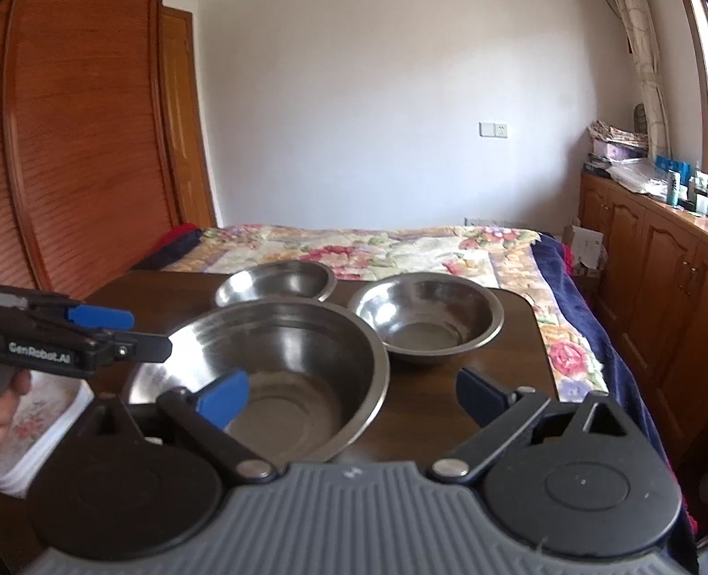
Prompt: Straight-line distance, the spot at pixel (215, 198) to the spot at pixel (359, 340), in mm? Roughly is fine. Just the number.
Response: 2404

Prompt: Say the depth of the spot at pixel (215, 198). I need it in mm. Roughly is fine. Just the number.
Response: 2275

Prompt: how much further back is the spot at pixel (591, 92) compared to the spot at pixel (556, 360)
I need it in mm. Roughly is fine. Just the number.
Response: 751

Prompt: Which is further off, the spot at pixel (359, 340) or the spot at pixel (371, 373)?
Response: spot at pixel (359, 340)

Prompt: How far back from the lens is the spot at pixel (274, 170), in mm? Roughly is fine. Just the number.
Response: 2102

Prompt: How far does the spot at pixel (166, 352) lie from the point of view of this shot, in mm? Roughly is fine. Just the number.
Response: 198

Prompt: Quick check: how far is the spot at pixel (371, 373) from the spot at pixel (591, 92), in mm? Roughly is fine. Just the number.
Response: 2165

